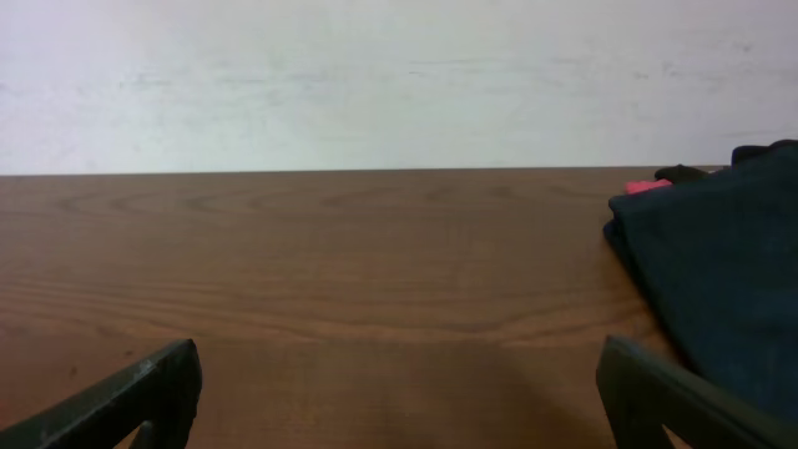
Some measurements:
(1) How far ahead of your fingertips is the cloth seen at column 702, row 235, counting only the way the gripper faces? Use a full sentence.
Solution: The forward distance from the fingertips along the approach axis to the cloth seen at column 702, row 235 is 0.238 m.
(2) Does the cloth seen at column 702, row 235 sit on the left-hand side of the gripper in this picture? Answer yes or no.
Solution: no
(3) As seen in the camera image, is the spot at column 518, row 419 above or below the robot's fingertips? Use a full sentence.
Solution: The spot at column 518, row 419 appears below the robot's fingertips in the camera image.
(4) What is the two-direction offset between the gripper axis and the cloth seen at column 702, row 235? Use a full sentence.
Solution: The in-plane displacement from the gripper axis to the cloth seen at column 702, row 235 amounts to 0.262 m to the right and 0.081 m down.
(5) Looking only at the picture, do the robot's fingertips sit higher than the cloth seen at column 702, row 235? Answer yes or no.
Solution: No.
